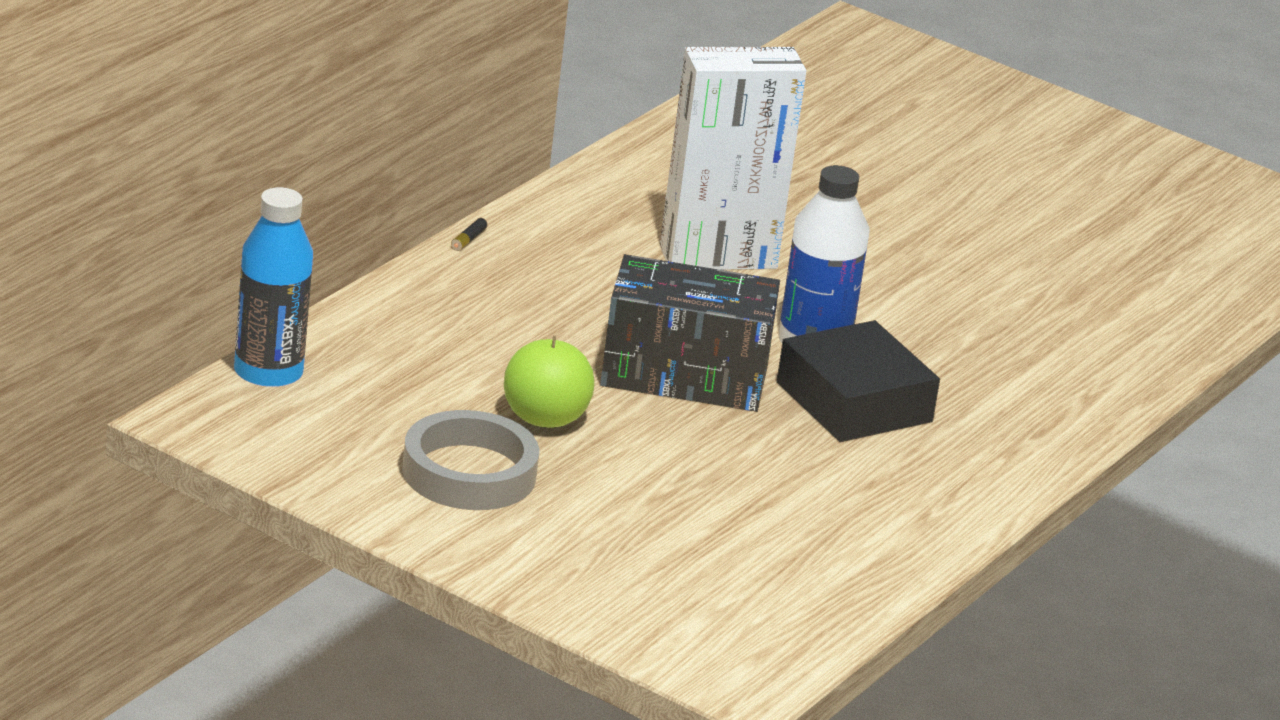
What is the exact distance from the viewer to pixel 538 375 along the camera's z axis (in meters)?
3.132

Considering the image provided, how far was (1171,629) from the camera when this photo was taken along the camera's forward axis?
416.0cm

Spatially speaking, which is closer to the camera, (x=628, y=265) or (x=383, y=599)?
(x=628, y=265)

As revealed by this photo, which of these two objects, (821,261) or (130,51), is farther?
(130,51)

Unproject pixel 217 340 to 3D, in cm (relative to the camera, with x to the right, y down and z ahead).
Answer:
(-37.5, -1.7, 376.0)

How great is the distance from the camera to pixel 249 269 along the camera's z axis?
313.4cm

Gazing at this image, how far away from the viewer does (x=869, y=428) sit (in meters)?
3.205

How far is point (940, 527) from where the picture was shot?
3.111m

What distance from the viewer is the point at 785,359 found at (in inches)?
127.71

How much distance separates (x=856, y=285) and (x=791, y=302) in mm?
52

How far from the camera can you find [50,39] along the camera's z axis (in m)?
3.383

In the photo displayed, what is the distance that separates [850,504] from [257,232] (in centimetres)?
48.1

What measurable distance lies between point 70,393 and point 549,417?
617 millimetres

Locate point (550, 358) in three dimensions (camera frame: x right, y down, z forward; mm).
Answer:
(-66, -1, 3138)

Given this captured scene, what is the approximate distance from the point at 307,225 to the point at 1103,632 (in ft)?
2.978

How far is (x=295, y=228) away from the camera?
3.126 metres

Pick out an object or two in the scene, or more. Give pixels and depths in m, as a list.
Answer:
- box (858, 380): 3.200 m
- bottle (826, 258): 3.257 m

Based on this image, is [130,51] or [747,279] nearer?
[747,279]
